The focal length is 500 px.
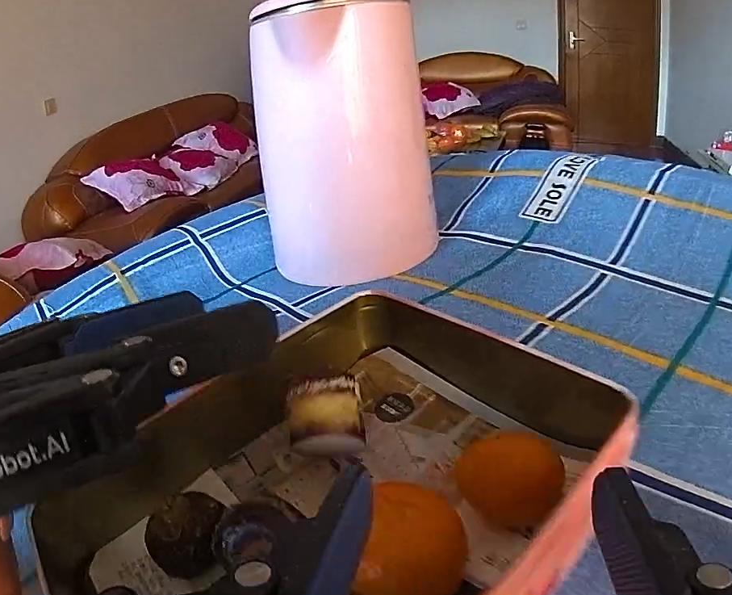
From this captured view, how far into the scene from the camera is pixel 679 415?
191 mm

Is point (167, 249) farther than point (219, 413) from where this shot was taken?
Yes

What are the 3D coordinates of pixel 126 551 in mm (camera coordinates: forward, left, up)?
(181, 113, -105)

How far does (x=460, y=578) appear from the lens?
0.136 meters

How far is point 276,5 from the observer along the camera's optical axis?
0.292m

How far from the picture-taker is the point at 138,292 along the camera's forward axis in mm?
382

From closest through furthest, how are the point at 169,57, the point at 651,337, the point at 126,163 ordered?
the point at 651,337 < the point at 126,163 < the point at 169,57

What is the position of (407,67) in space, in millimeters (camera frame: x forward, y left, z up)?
(327, -22, 164)

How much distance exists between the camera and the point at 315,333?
237mm

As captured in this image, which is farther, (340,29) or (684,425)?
(340,29)

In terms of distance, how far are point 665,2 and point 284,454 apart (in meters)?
4.557

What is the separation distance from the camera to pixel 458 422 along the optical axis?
21.9 cm

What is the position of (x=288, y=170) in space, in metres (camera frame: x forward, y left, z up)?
(0.349, 0.058, 0.091)

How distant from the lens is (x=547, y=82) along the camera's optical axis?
3182 mm

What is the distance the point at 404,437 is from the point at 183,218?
6.550 ft

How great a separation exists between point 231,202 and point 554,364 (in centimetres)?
225.1

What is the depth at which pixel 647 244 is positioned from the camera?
0.310 meters

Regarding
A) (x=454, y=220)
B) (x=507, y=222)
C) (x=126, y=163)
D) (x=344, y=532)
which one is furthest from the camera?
(x=126, y=163)

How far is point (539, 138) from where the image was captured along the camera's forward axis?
299.2cm

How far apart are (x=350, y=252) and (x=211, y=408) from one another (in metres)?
0.180

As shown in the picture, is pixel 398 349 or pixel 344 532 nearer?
pixel 344 532

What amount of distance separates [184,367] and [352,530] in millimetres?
61

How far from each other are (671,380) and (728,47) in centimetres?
316.1
